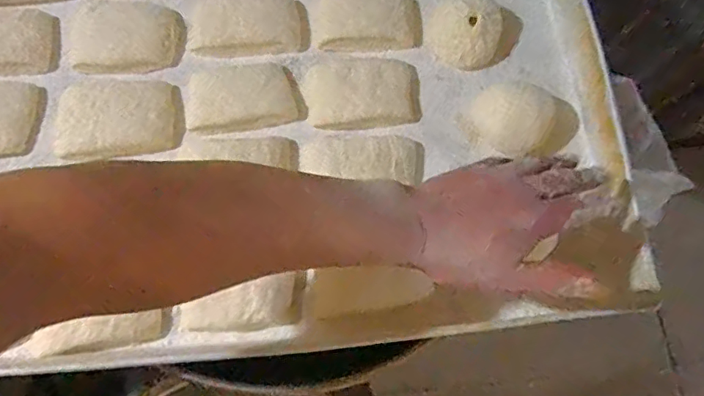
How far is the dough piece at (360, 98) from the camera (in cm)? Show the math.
Opposite edges: (302, 96), (419, 89)
True span ≈ 11.0 cm
Span in the image = √((419 - 302)² + (96 - 89)²) = 117 px
Focal length ≈ 540 px
Depth = focal length × true span / span in the image = 540 × 11.0 / 117 = 50.8 cm
